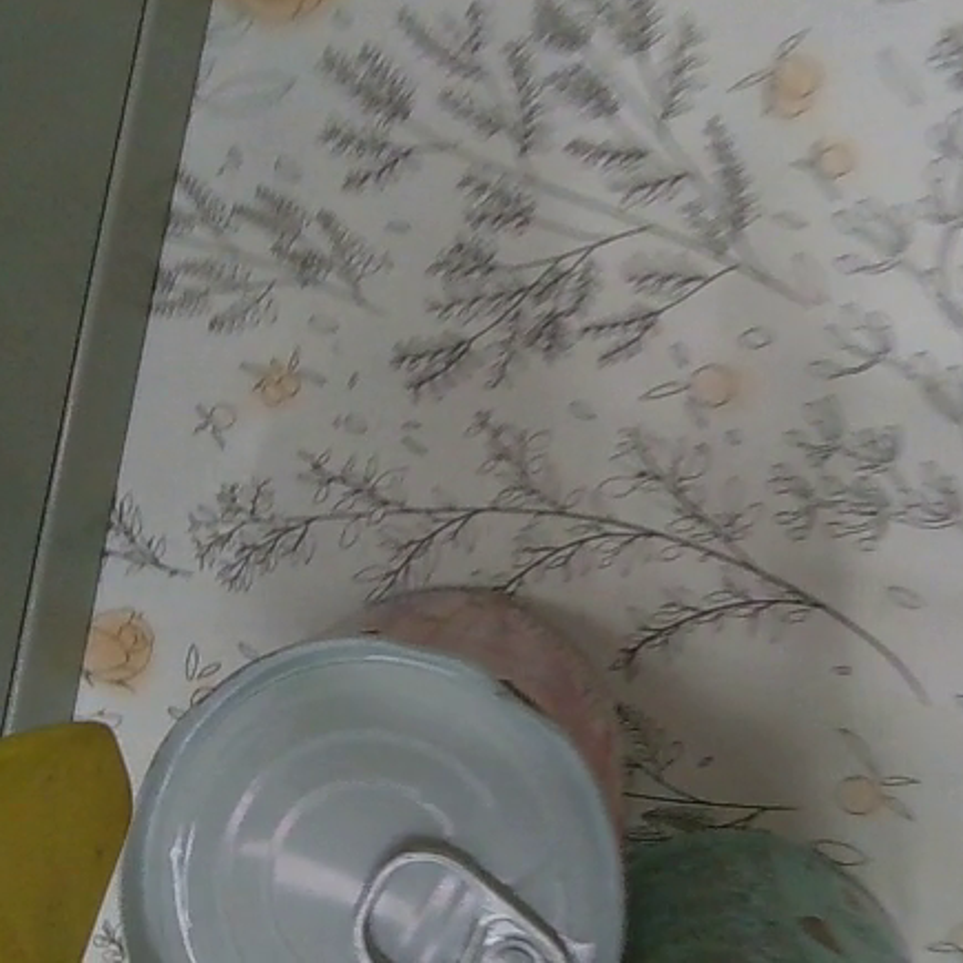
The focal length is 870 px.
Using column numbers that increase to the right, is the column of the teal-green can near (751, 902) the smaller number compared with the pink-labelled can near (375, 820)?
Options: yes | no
no
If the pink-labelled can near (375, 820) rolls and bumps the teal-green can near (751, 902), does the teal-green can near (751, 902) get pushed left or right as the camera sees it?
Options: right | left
right
